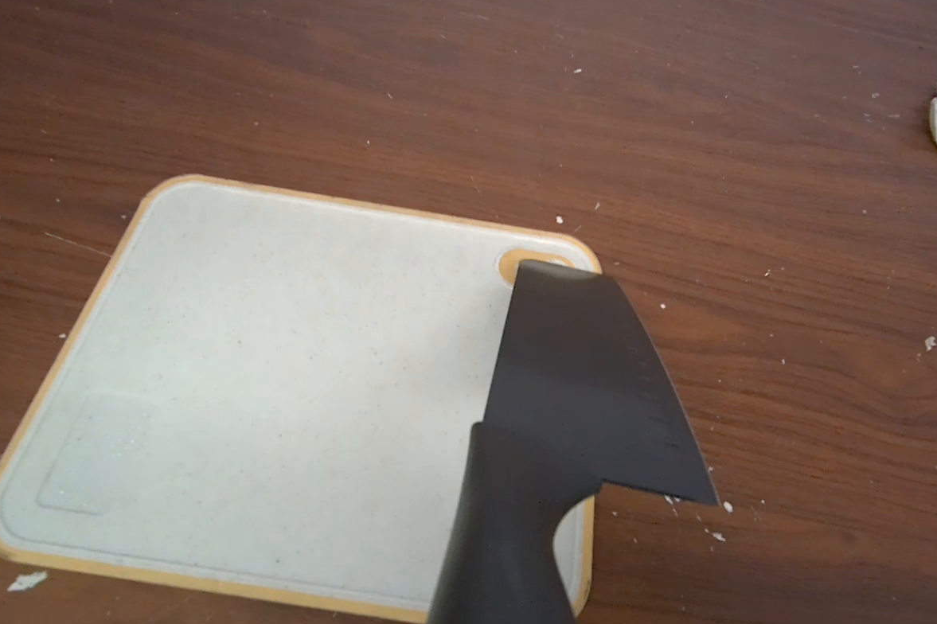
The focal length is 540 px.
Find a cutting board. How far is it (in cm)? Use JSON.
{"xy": [234, 450], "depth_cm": 25.4}
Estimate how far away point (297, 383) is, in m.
0.272
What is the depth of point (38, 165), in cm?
33.1
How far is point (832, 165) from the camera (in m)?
0.389
